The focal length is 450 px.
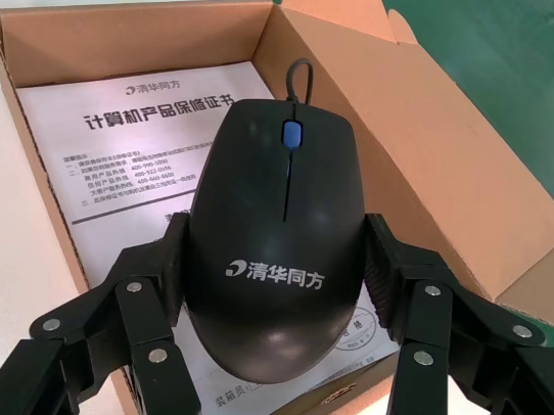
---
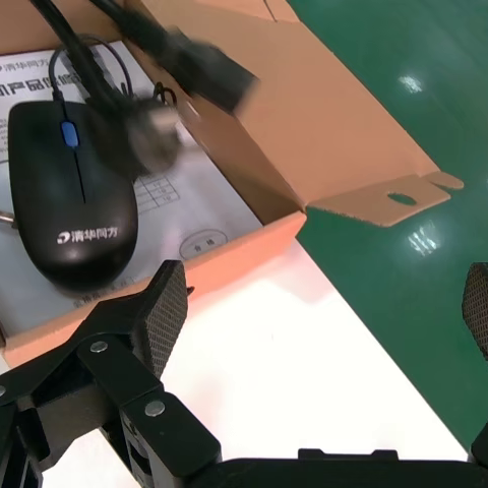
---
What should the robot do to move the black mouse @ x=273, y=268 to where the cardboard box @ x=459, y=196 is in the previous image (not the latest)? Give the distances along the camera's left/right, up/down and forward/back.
right 12.1cm, up 2.7cm and forward 14.7cm
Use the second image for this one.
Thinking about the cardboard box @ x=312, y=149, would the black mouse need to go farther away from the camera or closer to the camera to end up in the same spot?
farther
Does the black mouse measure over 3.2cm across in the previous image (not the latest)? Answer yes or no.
yes
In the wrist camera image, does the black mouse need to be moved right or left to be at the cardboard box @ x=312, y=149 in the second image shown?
right
